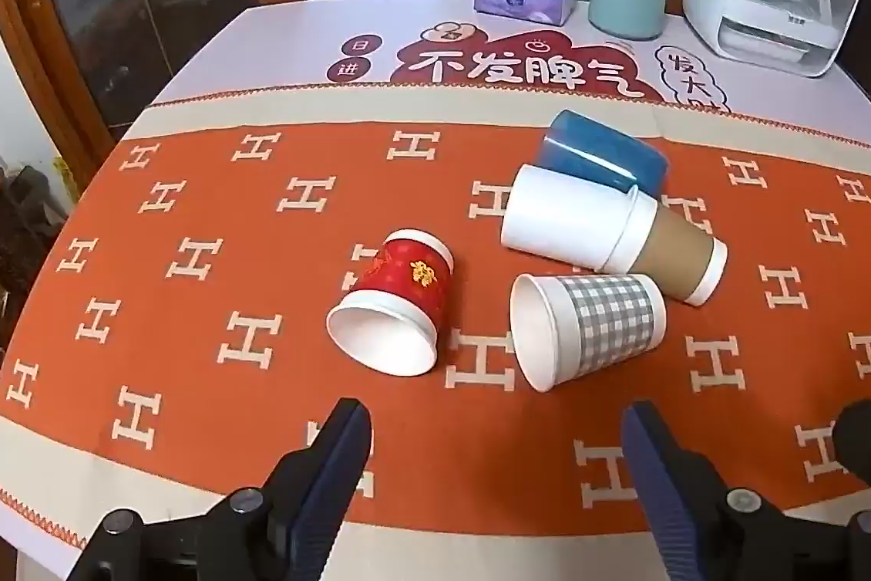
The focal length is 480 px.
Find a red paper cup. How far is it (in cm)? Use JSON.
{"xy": [399, 298], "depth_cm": 28.2}
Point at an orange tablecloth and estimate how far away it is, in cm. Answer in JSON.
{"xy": [203, 225], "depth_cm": 39.2}
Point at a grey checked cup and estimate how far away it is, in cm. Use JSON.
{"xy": [592, 325], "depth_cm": 28.1}
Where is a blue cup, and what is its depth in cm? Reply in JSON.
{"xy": [603, 152], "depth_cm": 38.5}
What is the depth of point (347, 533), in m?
0.257
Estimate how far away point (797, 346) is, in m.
0.348
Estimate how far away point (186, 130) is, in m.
0.480
